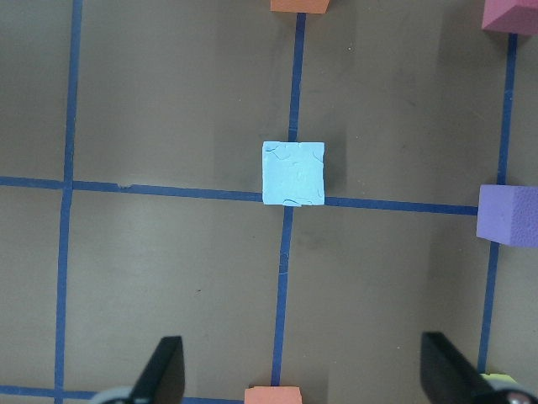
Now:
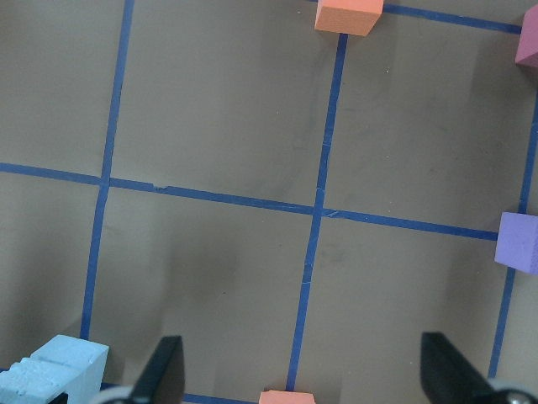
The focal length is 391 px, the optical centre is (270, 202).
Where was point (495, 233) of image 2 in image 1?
[475, 207]
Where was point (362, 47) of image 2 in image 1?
[322, 25]
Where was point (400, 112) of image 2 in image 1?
[366, 89]
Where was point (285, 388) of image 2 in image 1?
[270, 383]
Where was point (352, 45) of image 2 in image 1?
[311, 24]
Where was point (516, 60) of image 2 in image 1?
[482, 26]
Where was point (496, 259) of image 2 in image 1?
[478, 234]
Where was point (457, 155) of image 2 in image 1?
[429, 129]
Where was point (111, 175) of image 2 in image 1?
[73, 178]
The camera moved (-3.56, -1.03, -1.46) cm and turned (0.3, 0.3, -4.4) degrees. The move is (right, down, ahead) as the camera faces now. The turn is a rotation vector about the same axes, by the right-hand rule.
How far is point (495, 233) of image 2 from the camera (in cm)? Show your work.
Same point in image 1: (475, 207)
Lens distortion: small
Corrected for the turn = (475, 207) rotated by (-0.3, -0.3, 4.4) degrees = (471, 225)
Shift in x = 471 - 495 = -24 px
Pixels from centre = 471 - 270 = 201 px
Depth = (focal length · move right - pixels from centre · move ahead) / shift = (391 · (-3.56) - 201 · (-1.46)) / (-24) = (-1391.96 - (-293.46)) / (-24) = -1098.5 / (-24) = 45.8 cm
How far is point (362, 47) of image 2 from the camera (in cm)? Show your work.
Same point in image 1: (322, 25)
Lens distortion: small
Corrected for the turn = (322, 25) rotated by (-0.3, -0.3, 4.4) degrees = (333, 32)
Shift in x = 333 - 362 = -29 px
Pixels from centre = 333 - 270 = 63 px
Depth = (focal length · move right - pixels from centre · move ahead) / shift = (391 · (-3.56) - 63 · (-1.46)) / (-29) = (-1391.96 - (-91.98)) / (-29) = -1299.98 / (-29) = 44.8 cm
